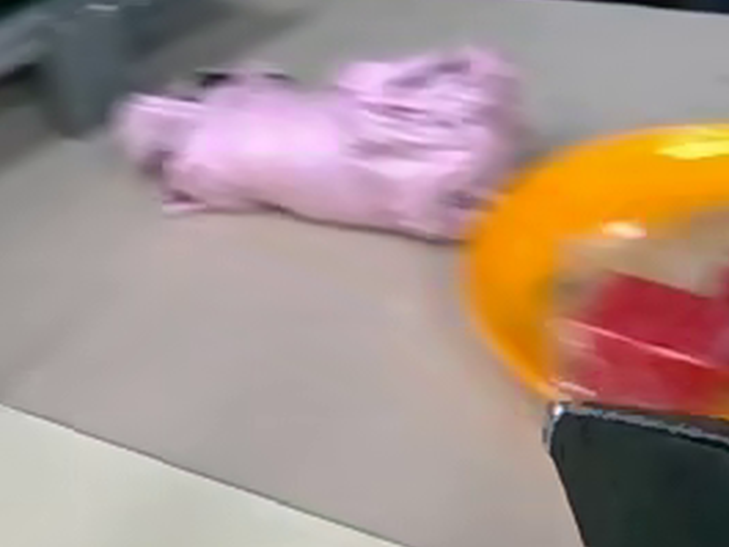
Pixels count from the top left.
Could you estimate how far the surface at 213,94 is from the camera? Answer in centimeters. 48 cm
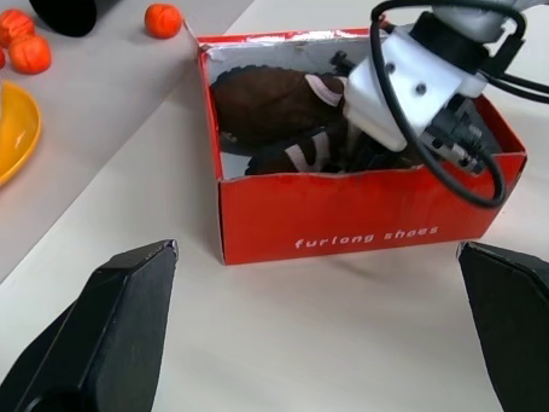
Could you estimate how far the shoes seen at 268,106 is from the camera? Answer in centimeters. 37 cm
